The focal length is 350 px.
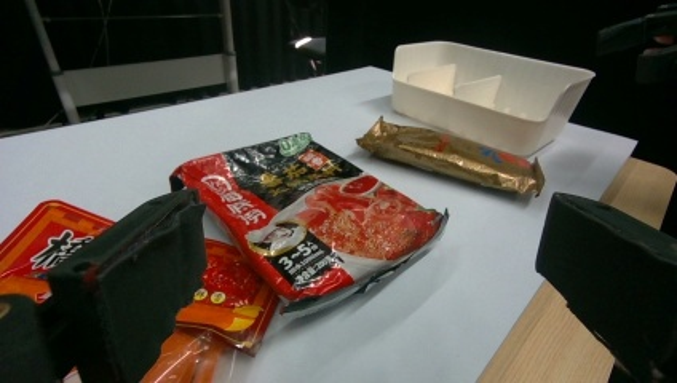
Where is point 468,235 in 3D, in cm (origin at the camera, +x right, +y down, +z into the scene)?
(11.0, 3.7, 28.9)

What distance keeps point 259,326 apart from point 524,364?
0.166 m

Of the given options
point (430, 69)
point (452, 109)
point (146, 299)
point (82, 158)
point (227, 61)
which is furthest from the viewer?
point (227, 61)

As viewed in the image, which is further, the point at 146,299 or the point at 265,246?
the point at 265,246

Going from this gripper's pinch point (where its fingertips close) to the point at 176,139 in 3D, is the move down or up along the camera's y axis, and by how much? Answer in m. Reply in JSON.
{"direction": "up", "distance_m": 0.068}

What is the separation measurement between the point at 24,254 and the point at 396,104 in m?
0.447

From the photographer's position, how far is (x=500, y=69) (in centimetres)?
50.8

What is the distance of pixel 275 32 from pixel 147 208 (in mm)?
2723

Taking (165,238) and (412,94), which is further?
(412,94)

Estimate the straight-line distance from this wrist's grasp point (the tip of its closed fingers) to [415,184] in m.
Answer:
0.252

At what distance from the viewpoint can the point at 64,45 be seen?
153.7cm

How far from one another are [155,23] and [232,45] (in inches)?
16.03

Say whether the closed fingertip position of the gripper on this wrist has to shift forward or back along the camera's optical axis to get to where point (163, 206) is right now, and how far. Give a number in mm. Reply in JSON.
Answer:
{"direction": "back", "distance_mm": 38}

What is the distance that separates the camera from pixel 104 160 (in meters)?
0.356

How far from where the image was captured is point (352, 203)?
0.805 ft

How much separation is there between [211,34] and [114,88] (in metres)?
0.681

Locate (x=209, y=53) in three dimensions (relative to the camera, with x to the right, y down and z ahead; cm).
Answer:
(-73.8, -80.1, 200.1)

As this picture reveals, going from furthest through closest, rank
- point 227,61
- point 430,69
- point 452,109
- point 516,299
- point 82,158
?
point 227,61 > point 430,69 > point 452,109 > point 82,158 > point 516,299

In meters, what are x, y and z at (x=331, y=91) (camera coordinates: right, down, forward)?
(-0.010, -0.173, 0.604)

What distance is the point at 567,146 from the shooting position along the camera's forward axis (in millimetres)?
464

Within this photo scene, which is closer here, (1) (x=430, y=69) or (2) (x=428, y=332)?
(2) (x=428, y=332)

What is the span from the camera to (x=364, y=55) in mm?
1543

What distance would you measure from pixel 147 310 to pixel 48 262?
0.224m

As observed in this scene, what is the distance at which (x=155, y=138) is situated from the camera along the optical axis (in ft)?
1.334

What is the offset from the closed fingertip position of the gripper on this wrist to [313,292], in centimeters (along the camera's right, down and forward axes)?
(-2.3, 4.7, 6.9)

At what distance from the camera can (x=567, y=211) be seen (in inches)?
3.28

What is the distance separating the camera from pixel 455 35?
111.7 centimetres
